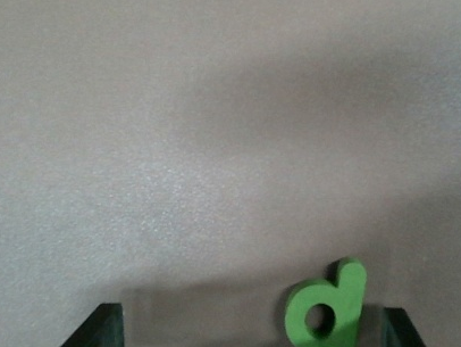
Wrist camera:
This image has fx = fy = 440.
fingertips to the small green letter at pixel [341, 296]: 4.1 centimeters
